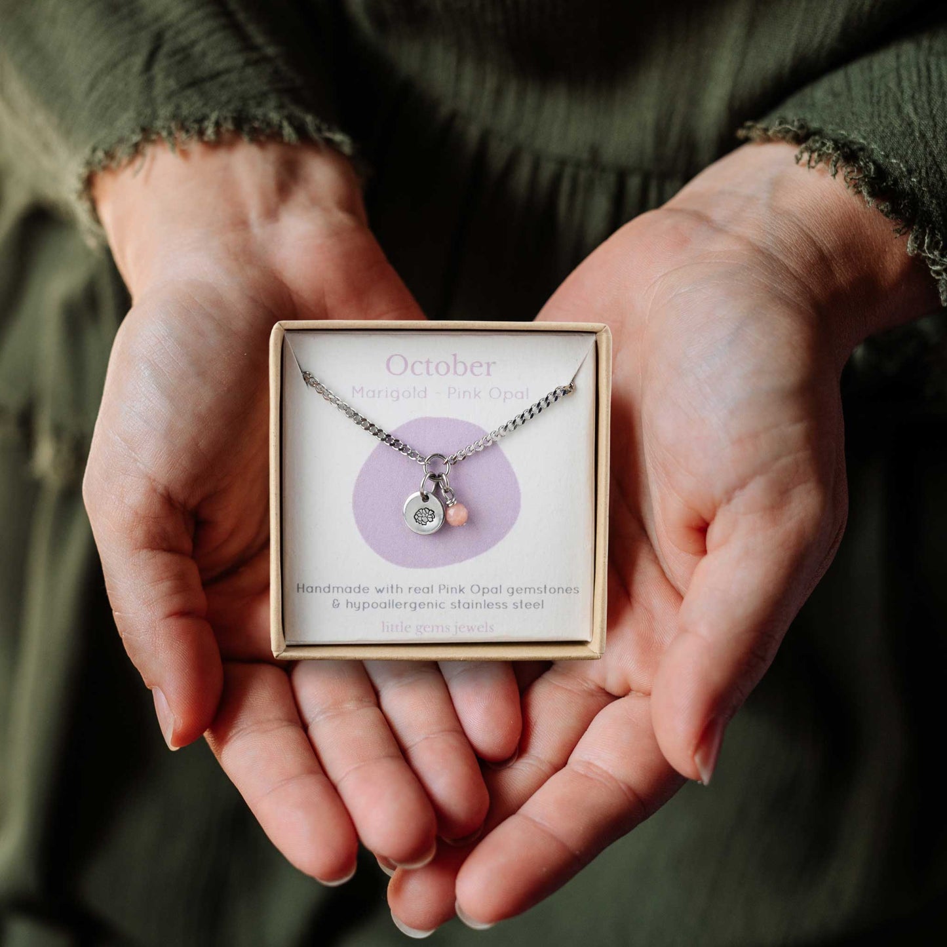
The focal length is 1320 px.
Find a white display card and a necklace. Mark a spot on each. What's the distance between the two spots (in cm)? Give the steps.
White display card: pixel (493, 485), depth ≈ 27.7 cm
Necklace: pixel (436, 464), depth ≈ 27.7 cm
Gap across the image ≈ 1.3 cm
Depth gap = 27.7 - 27.7 = 0.0 cm
Total distance = √(gap across the image² + depth gap²) = √(1.3² + 0.0²) = 1.3 cm
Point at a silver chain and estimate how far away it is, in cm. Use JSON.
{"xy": [455, 455], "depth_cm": 27.6}
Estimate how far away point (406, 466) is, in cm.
27.6
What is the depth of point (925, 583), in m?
0.339
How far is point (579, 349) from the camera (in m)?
0.274
